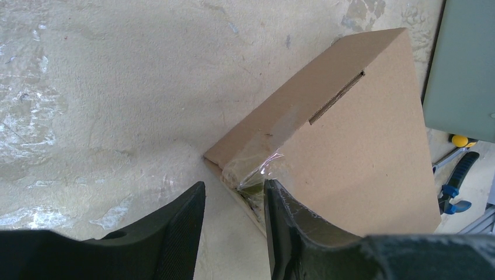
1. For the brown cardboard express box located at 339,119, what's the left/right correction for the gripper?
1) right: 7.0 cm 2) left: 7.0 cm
1
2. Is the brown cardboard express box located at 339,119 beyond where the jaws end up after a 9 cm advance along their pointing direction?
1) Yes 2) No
2
